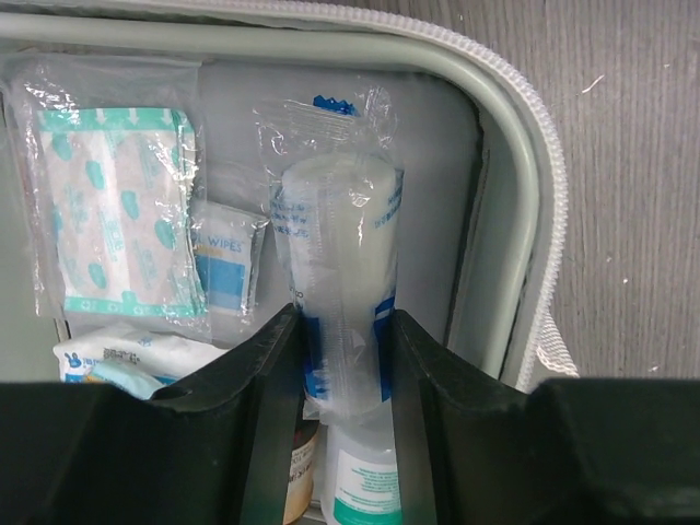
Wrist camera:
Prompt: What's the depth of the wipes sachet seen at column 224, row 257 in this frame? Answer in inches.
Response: 7.2

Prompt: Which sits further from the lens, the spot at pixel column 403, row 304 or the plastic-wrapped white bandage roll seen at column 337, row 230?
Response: spot at pixel column 403, row 304

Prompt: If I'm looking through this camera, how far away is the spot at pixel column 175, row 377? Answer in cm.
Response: 20.8

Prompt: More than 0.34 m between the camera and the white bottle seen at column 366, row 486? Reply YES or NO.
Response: NO

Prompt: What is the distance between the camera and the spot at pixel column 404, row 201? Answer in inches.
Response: 6.6

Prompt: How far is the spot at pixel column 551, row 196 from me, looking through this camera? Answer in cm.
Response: 8.4

